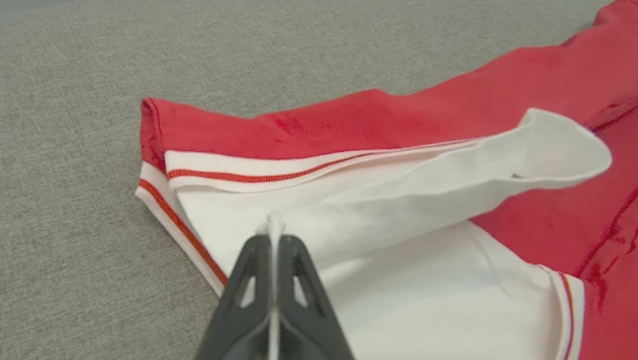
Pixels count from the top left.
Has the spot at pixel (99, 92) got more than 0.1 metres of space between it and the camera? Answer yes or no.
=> yes
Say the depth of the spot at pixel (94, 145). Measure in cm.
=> Its depth is about 21.3 centimetres.
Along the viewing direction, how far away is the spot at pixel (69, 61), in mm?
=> Depth: 254 millimetres.
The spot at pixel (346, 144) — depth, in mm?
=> Somewhere near 225 millimetres.
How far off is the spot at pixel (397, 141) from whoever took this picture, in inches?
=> Roughly 9.2 inches from the viewpoint.
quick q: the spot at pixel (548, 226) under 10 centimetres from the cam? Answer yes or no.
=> no
